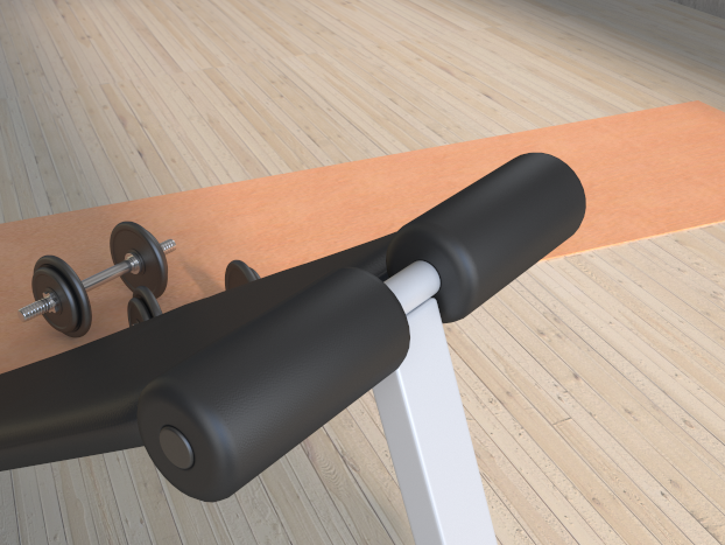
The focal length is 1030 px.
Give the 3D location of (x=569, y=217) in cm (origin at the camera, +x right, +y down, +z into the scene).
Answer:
(17, -4, 85)

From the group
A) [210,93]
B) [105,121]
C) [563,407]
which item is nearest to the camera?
[563,407]

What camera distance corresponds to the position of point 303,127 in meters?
3.09

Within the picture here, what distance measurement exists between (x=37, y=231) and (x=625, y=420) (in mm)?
1474

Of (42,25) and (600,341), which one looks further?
(42,25)

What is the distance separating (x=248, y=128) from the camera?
3.10m

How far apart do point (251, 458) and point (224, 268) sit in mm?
1735

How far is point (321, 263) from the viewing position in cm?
95

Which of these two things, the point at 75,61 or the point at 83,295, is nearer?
the point at 83,295

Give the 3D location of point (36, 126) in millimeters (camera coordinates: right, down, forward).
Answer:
(-1015, -454, 3172)

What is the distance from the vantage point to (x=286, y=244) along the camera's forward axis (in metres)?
2.40

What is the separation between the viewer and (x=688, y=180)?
2667 millimetres

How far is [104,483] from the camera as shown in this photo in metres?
1.66

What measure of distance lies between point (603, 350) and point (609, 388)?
123 mm

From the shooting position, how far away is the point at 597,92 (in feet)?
10.8

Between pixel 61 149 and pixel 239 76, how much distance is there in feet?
2.62

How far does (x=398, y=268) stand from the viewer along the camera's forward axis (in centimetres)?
78

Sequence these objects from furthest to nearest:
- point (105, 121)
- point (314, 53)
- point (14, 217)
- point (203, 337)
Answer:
1. point (314, 53)
2. point (105, 121)
3. point (14, 217)
4. point (203, 337)

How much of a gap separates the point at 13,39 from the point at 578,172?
8.17 feet

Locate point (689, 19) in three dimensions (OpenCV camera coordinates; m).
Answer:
(1.25, -0.97, 4.02)

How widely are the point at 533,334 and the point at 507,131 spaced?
3.67ft

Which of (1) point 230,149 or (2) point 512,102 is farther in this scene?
(2) point 512,102

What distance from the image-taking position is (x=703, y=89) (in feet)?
10.8
